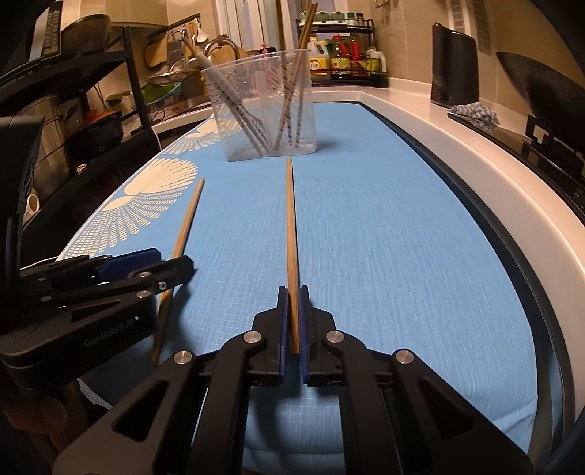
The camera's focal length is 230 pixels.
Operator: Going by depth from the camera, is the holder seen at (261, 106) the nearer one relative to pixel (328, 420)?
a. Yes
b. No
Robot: b. No
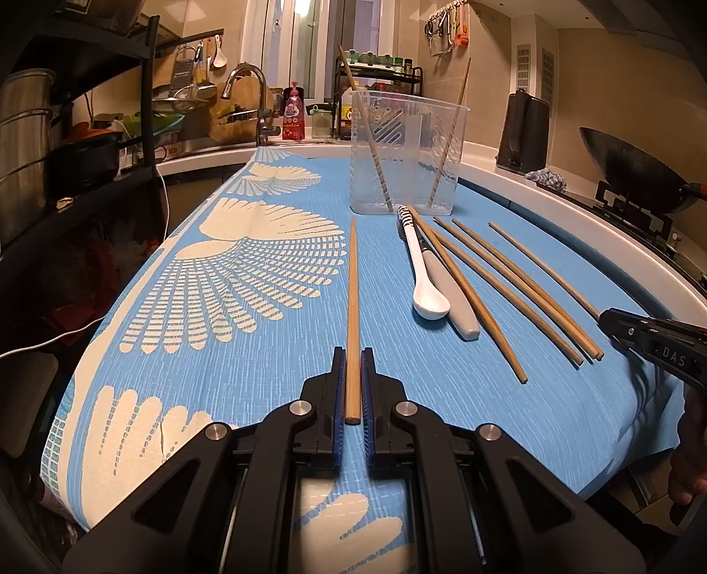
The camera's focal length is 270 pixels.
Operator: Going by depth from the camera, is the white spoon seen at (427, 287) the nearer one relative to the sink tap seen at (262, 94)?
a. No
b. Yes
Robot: b. Yes
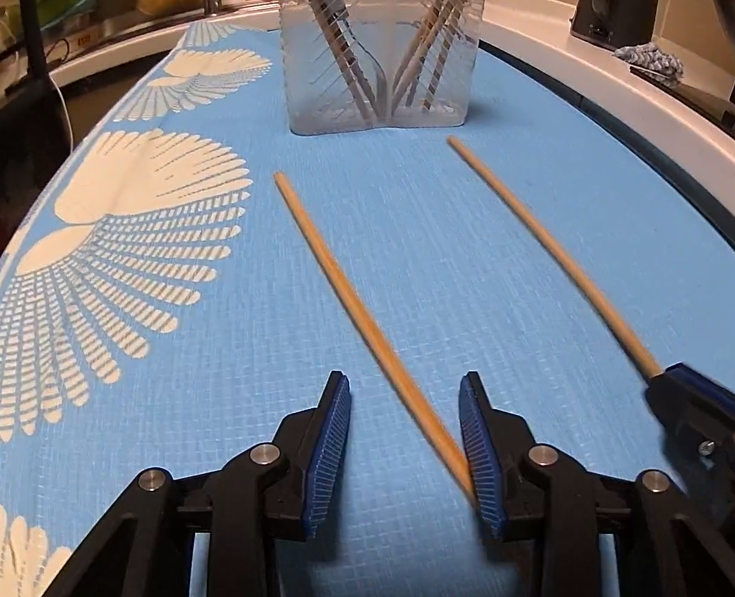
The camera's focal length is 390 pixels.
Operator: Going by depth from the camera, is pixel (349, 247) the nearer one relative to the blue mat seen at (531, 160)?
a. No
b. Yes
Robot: b. Yes
